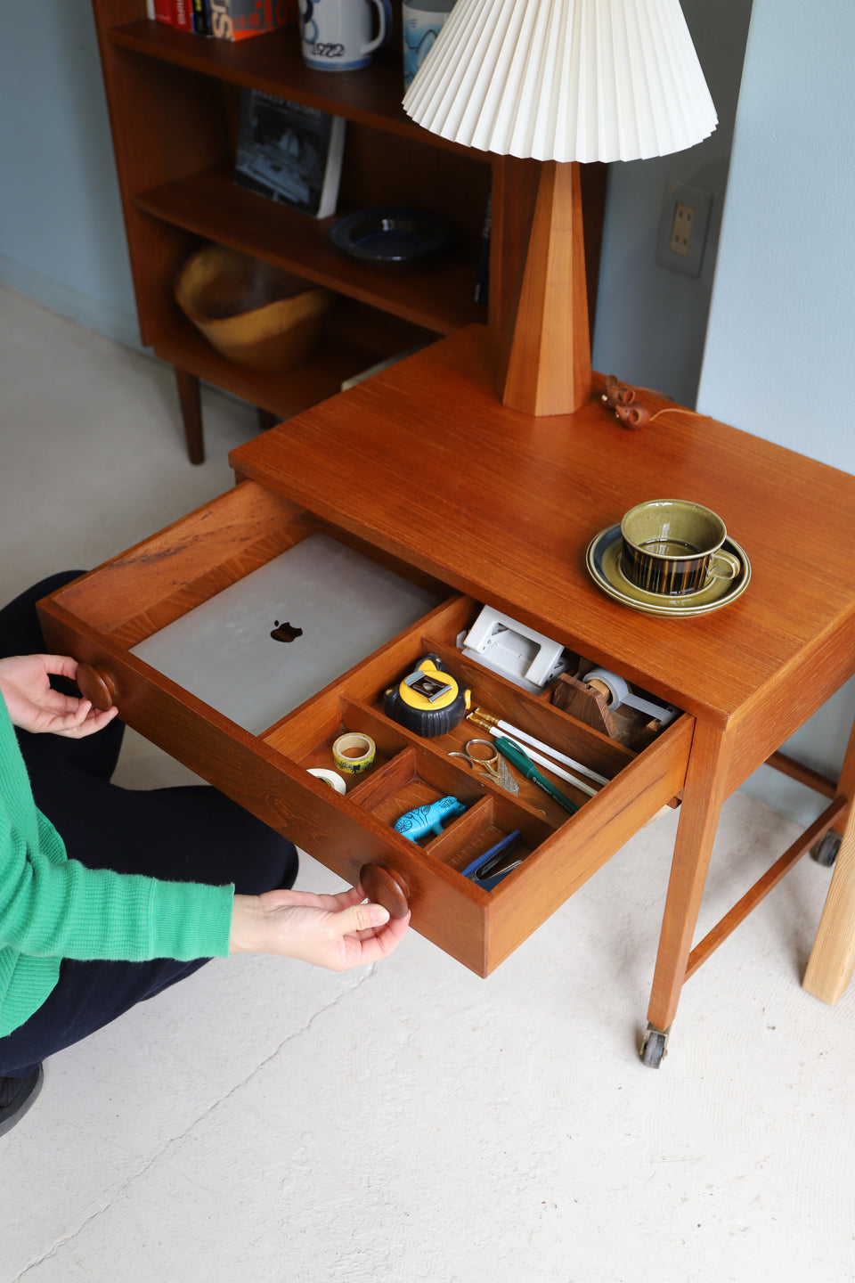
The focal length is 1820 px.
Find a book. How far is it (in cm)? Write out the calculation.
Pixel: (289, 153)
Endpoints: (241, 90), (335, 210)
Size in the image = sqrt((335 - 241)^2 + (210 - 90)^2) = 152 px
True size ≈ 23.2 cm
Depth = focal length * true size / size in the image = 1820 * 23.2 / 152 = 277.8 cm
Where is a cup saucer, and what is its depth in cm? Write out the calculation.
Pixel: (658, 600)
Endpoints: (587, 567), (740, 594)
Size in the image = sqrt((740 - 587)^2 + (594 - 567)^2) = 155 px
True size ≈ 15.1 cm
Depth = focal length * true size / size in the image = 1820 * 15.1 / 155 = 177.3 cm
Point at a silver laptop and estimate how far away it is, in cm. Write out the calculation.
Pixel: (285, 630)
Endpoints: (166, 676), (408, 582)
Size in the image = sqrt((408 - 166)^2 + (676 - 582)^2) = 260 px
True size ≈ 27.6 cm
Depth = focal length * true size / size in the image = 1820 * 27.6 / 260 = 193.2 cm
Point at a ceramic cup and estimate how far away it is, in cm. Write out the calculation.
Pixel: (674, 547)
Endpoints: (621, 535), (738, 561)
Size in the image = sqrt((738 - 621)^2 + (561 - 535)^2) = 120 px
True size ≈ 11.9 cm
Depth = focal length * true size / size in the image = 1820 * 11.9 / 120 = 180.5 cm
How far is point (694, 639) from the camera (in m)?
1.729
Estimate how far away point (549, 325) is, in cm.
195.0
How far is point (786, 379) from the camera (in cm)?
196.1
